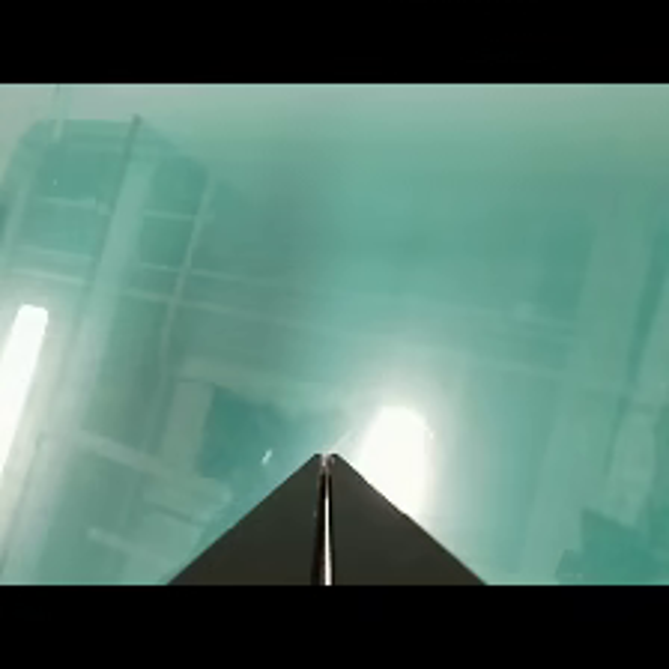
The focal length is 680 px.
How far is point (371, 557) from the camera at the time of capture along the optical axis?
0.11 metres

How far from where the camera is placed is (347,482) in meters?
0.15

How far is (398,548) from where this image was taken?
0.374 ft

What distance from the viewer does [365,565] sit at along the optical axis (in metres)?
0.11

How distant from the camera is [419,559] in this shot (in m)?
0.11

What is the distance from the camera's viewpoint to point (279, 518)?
12.8cm

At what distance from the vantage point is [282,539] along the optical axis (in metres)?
0.12

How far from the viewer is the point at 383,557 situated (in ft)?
0.36

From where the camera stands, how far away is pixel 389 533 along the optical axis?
12.0 centimetres
